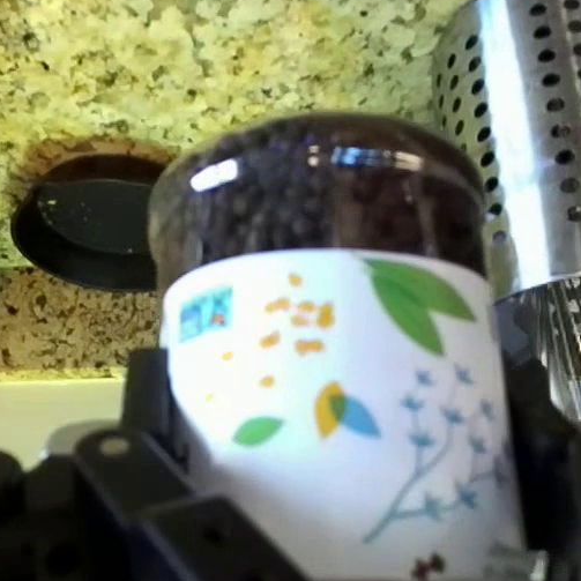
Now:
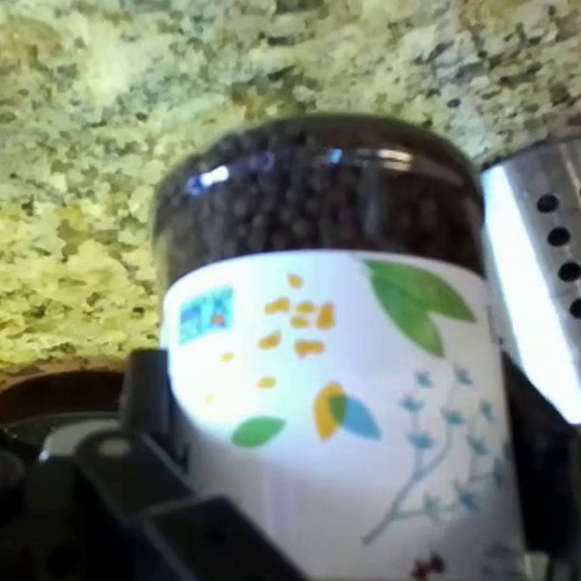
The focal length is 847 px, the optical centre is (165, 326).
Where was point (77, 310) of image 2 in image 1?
[142, 83]
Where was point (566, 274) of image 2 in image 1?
[543, 61]
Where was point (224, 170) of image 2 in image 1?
moved
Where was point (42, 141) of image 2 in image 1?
out of view
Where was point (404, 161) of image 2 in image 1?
moved
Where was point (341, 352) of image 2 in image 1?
moved
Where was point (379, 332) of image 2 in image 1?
moved
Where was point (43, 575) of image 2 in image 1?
on the gripper
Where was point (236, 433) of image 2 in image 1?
moved
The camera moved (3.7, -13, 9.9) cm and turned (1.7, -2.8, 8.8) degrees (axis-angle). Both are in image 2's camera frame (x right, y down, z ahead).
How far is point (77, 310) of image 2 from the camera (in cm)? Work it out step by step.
Same point in image 1: (142, 83)
Lens distortion: small
With the camera's turn undone = (142, 83) rotated by (-1.7, 2.8, -8.8) degrees = (149, 113)
Parallax in y = 113 − 310 = -197 px
Pixels from centre = 113 − 326 = -213 px
Depth = (focal length × move down − pixels from centre × move ahead) / parallax = (847 × (-13) − (-213) × 9.9) / (-197) = (-11011 − (-2108.7)) / (-197) = -8902.3 / (-197) = 45.2 cm
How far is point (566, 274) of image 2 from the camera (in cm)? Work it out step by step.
Same point in image 1: (543, 61)
Lens distortion: small
With the camera's turn undone = (543, 61) rotated by (-1.7, 2.8, -8.8) degrees = (545, 24)
Parallax in y = 24 − 274 = -250 px
Pixels from centre = 24 − 326 = -302 px
Depth = (focal length × move down − pixels from centre × move ahead) / parallax = (847 × (-13) − (-302) × 9.9) / (-250) = (-11011 − (-2989.8)) / (-250) = -8021.2 / (-250) = 32.1 cm
